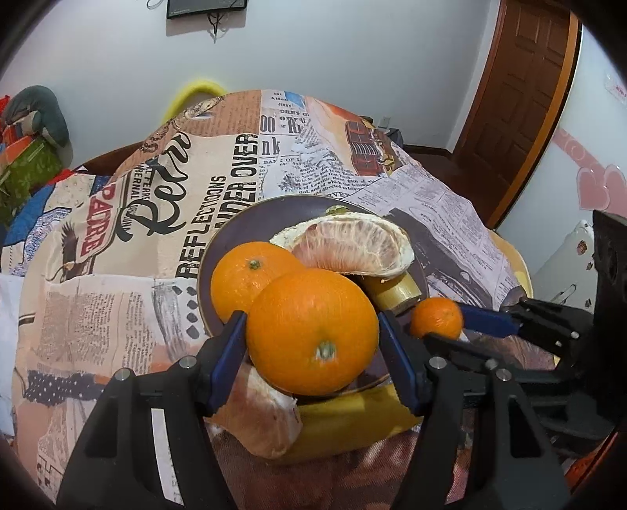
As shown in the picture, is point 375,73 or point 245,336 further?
point 375,73

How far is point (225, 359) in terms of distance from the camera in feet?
0.260

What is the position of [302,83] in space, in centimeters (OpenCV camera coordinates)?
(-6.6, -100.0, 116.6)

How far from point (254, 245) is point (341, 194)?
0.562ft

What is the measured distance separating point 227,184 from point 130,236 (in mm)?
163

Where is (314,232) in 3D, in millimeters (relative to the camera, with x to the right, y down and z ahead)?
(0, -16, 188)

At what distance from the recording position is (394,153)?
0.441 meters

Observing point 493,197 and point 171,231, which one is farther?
point 493,197

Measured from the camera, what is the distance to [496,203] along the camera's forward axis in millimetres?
1589

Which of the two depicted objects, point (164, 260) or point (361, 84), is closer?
point (164, 260)

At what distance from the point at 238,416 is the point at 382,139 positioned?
0.558 m

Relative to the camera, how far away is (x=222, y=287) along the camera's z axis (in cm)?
13.9

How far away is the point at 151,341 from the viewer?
0.473ft

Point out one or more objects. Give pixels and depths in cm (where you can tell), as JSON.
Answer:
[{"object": "peeled citrus segment", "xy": [352, 244], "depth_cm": 17.6}, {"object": "newspaper-print cloth", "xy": [98, 294]}, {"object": "dark plate", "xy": [218, 251]}, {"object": "yellow banana chunk", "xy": [352, 412], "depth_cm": 11.4}]

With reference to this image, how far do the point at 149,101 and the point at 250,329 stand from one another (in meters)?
1.434

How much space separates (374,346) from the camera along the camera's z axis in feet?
0.328

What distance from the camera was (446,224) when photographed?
293mm

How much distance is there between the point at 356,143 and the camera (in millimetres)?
435
